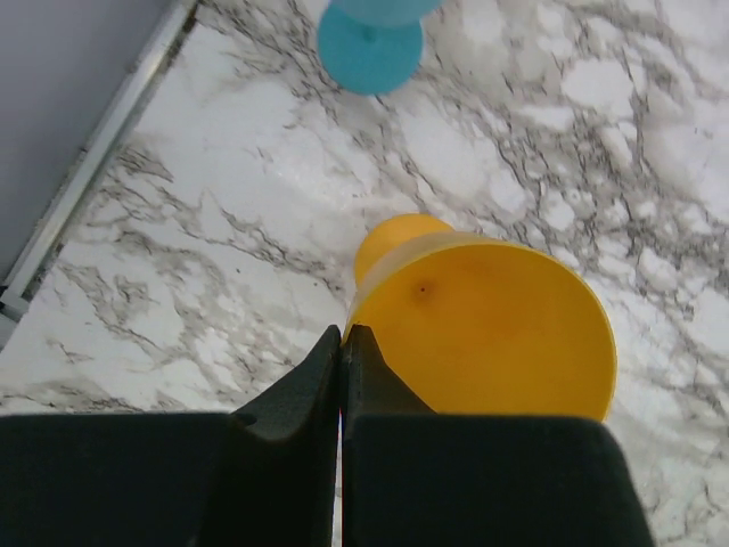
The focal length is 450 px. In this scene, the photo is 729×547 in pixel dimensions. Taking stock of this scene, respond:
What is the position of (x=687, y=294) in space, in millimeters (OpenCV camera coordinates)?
(248, 12, 344)

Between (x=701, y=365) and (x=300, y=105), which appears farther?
(x=701, y=365)

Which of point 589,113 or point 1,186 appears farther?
point 589,113

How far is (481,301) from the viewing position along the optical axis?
183mm

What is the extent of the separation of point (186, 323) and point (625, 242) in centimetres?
33.3

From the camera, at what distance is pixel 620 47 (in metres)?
0.324

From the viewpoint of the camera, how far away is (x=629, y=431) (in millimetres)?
351

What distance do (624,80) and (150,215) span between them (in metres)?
0.358

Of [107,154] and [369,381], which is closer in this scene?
[369,381]

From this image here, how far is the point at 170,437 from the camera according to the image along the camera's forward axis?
0.032 metres

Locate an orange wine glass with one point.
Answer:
[490, 326]

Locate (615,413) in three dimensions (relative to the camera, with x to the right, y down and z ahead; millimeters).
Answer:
(195, 105, 349)

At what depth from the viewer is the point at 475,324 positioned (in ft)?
0.609

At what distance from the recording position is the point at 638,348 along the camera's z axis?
345 millimetres

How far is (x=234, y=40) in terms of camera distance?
30.6 cm

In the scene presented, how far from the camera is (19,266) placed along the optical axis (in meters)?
0.340

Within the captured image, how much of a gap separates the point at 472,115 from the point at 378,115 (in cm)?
6.8

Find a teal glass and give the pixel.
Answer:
(370, 47)

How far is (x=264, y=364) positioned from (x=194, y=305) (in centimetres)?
6.6
